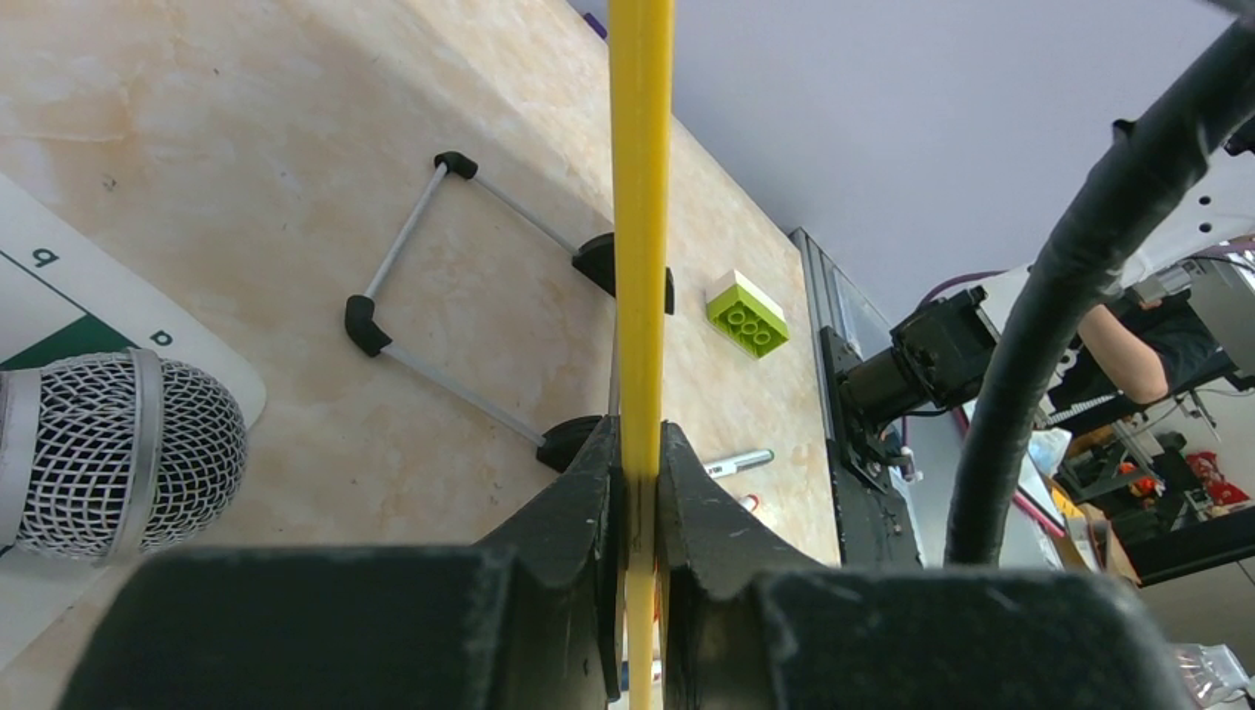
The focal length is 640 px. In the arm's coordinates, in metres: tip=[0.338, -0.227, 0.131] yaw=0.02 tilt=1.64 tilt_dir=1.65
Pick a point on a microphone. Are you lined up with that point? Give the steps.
Microphone: pixel (123, 435)
Spot straight below the gripper: (404, 605)
Error right in the image ≈ -0.091 m
Error up in the image ≈ -0.006 m (measured parallel to the ground, though from here the point appears above the landing spot)
Image right, in the arm's axes = (cos(yaw), sin(yaw)) = (cos(0.02), sin(0.02)) = (1.000, 0.020)
Image up, in the arm's axes = (-sin(yaw), cos(yaw)) = (-0.020, 1.000)
Move = error right × image right + error up × image up = -0.091 × (1.000, 0.020) + (-0.006) × (-0.020, 1.000) = (-0.091, -0.008) m
Target = tip + move = (0.338, -0.227) + (-0.091, -0.008) = (0.247, -0.235) m
Length of the move = √((-0.091)² + (-0.008)²) = 0.091 m
Lined up (within 0.02 m)? 0.091 ≥ 0.02, so no
